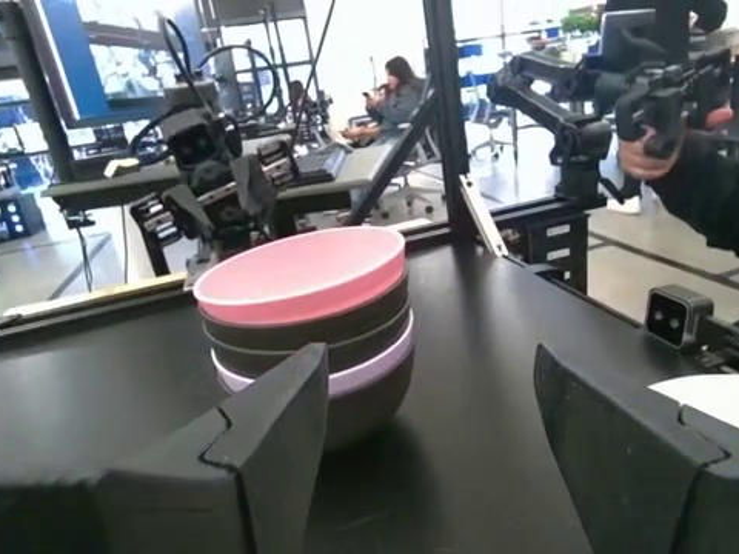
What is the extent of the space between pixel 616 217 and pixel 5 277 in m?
4.825

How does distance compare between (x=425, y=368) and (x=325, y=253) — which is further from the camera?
(x=425, y=368)

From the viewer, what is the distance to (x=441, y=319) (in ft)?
1.824

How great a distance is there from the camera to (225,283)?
348mm

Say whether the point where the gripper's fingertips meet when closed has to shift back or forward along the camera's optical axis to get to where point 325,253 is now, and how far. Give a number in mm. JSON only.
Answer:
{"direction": "forward", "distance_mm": 278}

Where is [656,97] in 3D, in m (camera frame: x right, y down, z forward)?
(0.308, -0.192, 0.520)

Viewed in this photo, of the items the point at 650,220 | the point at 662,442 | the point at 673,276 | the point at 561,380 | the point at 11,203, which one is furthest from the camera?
the point at 11,203

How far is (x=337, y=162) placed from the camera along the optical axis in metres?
1.278

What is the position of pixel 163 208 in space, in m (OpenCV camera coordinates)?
(-0.219, -0.073, 0.539)

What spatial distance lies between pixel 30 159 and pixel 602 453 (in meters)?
5.951

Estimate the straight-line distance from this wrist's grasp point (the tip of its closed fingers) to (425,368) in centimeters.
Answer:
36.5

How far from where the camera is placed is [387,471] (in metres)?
0.351

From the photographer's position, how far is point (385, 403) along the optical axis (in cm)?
33.0

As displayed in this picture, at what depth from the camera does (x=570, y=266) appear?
88.1 centimetres

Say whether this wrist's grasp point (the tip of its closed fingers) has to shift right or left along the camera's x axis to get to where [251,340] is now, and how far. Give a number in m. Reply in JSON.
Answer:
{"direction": "left", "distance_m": 0.084}

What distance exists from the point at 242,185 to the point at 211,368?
196 mm

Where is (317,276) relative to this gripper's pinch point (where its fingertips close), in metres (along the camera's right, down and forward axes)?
(-0.052, -0.021, 0.264)

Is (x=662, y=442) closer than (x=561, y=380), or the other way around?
(x=662, y=442)

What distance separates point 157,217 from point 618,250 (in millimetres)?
2854

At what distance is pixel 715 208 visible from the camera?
0.624 metres

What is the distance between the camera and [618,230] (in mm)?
3176

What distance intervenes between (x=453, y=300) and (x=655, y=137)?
294 mm

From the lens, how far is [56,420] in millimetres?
486

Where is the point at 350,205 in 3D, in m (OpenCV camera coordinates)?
(-0.043, -0.162, 1.136)

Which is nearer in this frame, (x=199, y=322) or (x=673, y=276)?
(x=199, y=322)

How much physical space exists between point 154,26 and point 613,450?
5.276 ft

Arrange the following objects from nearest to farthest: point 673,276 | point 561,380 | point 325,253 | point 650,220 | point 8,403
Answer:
1. point 561,380
2. point 325,253
3. point 8,403
4. point 673,276
5. point 650,220
